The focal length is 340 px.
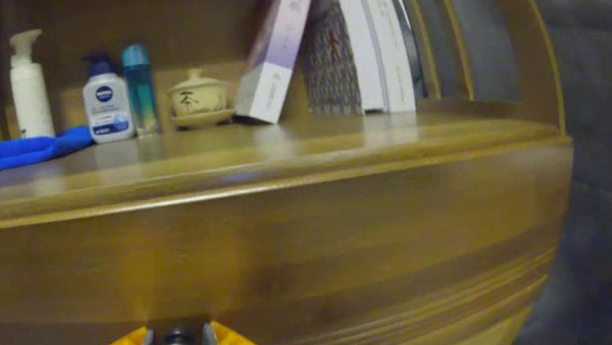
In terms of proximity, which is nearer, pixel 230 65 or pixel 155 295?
pixel 155 295

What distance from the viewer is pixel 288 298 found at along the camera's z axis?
139mm

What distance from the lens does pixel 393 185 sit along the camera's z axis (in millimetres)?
144

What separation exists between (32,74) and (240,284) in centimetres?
40.1

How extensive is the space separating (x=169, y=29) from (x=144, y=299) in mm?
436

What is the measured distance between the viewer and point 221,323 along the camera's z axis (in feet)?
0.433

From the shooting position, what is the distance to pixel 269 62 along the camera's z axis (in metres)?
0.324

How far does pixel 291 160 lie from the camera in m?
0.137

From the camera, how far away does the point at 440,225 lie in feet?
0.513

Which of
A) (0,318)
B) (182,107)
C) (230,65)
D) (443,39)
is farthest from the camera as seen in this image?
(230,65)

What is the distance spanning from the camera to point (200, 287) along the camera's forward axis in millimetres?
126

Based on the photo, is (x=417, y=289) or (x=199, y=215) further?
(x=417, y=289)

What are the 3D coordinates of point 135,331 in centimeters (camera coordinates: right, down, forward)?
(-6.7, 7.7, 11.6)

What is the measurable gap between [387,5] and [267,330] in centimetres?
37.3

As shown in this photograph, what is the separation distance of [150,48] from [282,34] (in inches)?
8.46

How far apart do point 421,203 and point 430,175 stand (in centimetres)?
1.5

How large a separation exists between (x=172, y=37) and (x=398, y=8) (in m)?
0.303

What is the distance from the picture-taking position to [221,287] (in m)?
0.129

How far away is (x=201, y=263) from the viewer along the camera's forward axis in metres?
0.124

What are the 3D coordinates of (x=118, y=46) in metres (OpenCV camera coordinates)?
(-0.243, -0.212, 0.402)

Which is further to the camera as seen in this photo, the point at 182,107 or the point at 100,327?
the point at 182,107

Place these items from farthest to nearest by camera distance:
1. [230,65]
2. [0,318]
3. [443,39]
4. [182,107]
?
1. [230,65]
2. [182,107]
3. [443,39]
4. [0,318]

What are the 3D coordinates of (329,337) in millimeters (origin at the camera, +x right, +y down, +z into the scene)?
(18, 88, 150)
